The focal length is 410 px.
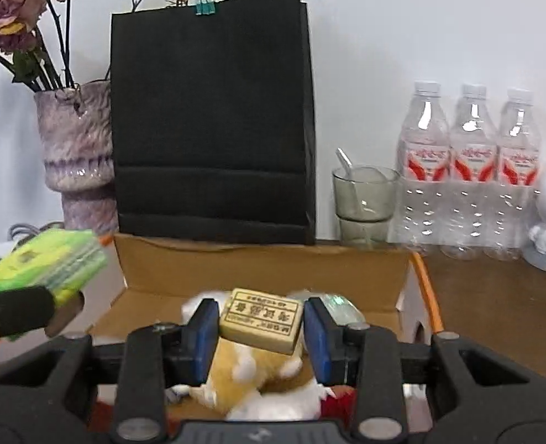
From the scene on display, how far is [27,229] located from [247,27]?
47.5 cm

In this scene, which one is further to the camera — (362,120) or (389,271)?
(362,120)

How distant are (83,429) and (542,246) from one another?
0.582 metres

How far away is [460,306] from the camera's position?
41.2 centimetres

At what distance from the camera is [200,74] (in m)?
0.449

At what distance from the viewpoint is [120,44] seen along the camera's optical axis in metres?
0.451

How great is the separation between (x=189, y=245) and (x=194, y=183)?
9.9 centimetres

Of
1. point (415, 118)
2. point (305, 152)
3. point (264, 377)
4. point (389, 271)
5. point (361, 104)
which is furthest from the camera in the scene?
point (361, 104)

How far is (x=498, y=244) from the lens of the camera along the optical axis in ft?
1.652

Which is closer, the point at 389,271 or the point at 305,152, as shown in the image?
the point at 389,271

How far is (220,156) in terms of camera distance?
1.548 ft

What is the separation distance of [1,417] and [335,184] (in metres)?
0.487

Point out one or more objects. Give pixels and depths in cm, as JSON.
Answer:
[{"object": "tan block", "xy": [261, 319], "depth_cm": 12.8}]

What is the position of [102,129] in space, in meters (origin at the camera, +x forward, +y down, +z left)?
(0.524, -0.127, 0.235)

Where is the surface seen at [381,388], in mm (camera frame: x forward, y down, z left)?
(70, 31, -20)

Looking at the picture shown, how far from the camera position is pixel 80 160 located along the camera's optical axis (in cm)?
51.5

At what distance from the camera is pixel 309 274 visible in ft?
1.330

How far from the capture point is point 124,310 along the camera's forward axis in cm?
42.0
